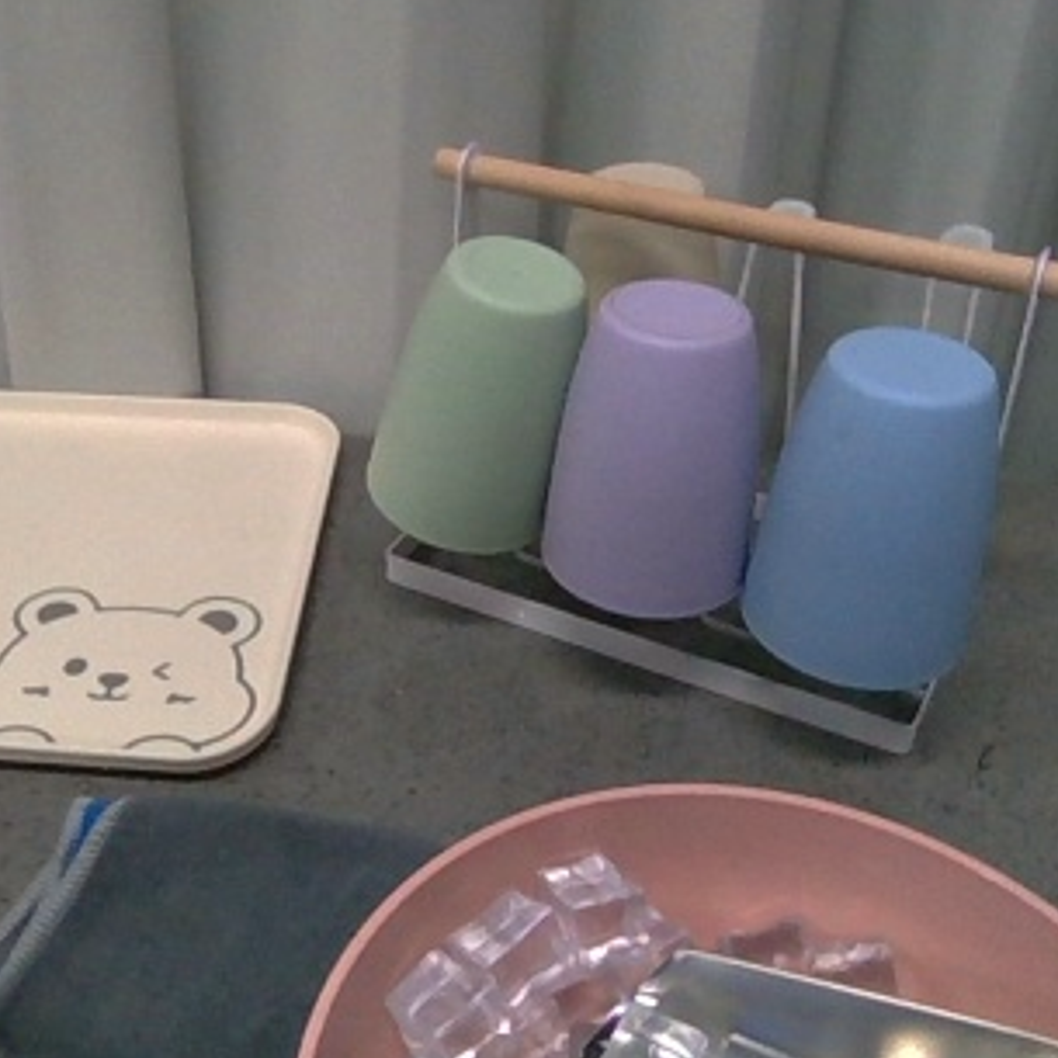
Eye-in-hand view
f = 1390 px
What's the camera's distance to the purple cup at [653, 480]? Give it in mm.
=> 478 millimeters
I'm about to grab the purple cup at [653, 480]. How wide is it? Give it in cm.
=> 6.9 centimeters
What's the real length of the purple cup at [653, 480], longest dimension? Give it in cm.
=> 12.1 centimeters
